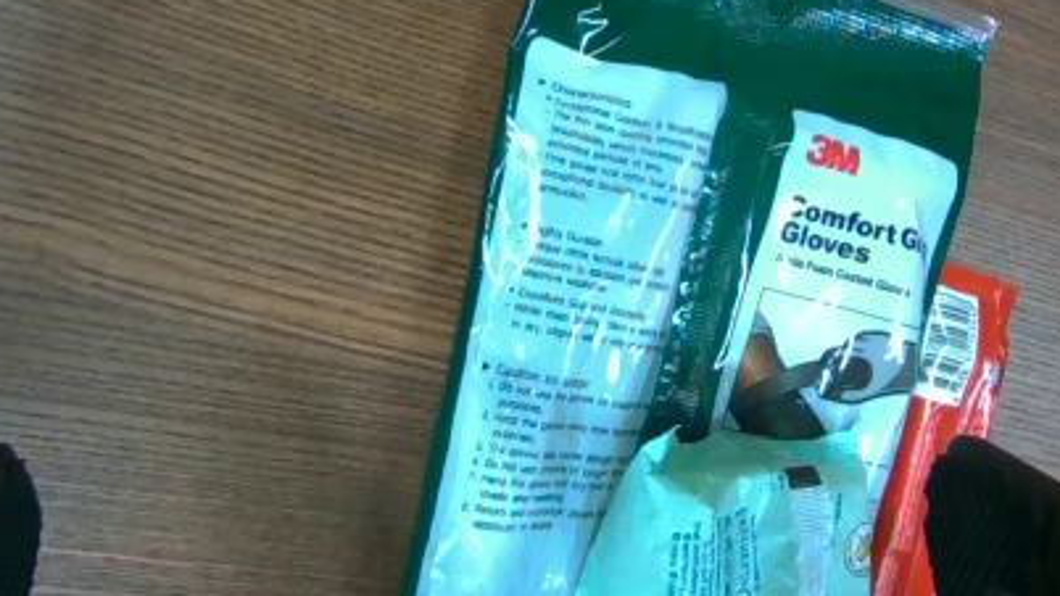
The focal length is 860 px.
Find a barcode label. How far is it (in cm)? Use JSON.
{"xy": [953, 317], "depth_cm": 23.8}
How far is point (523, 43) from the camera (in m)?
0.203
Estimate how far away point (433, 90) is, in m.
0.207
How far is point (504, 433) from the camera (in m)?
0.195
